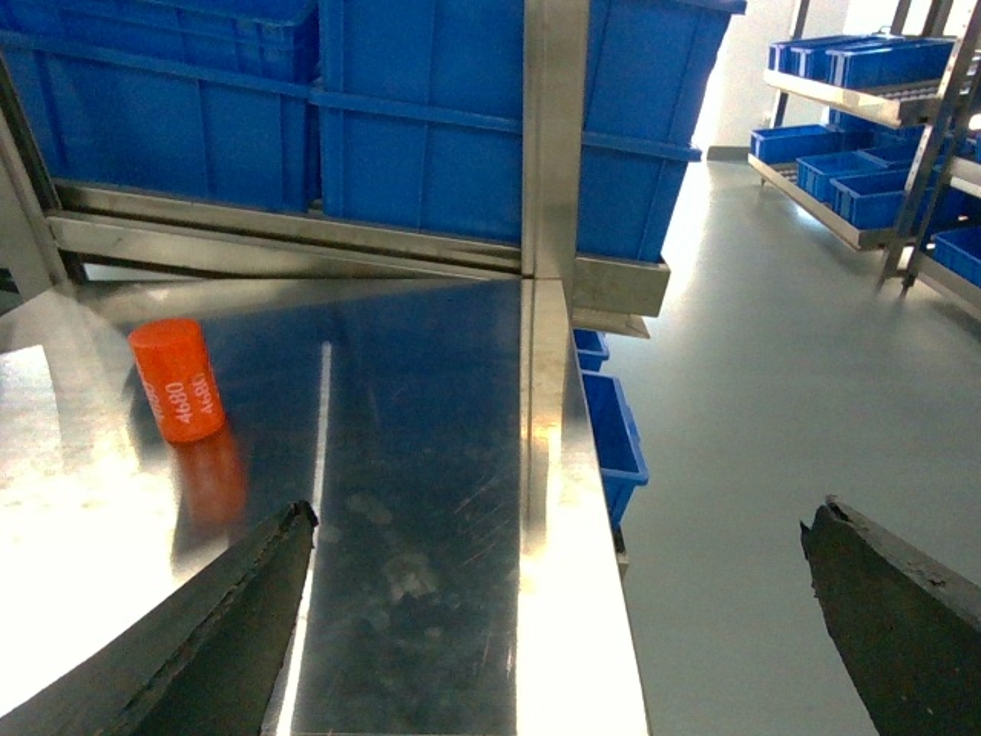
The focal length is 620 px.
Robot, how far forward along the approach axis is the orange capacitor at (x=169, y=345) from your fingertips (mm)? ~301 millimetres
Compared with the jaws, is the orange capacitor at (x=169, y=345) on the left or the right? left
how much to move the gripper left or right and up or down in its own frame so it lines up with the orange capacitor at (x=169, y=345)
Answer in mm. left 242 millimetres / down 122 millimetres
